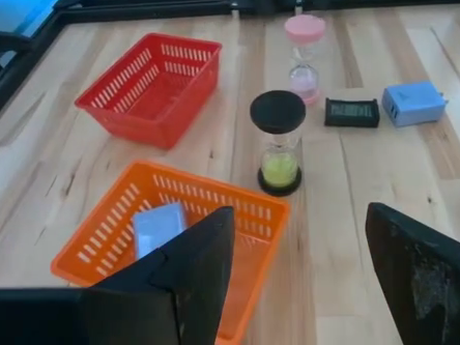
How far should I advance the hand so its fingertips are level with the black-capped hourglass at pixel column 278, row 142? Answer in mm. Around 190mm
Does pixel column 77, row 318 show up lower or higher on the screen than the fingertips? Lower
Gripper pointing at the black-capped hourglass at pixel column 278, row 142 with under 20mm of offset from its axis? No
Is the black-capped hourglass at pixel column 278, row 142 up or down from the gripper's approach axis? Down
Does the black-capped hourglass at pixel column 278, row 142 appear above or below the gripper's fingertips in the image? Above
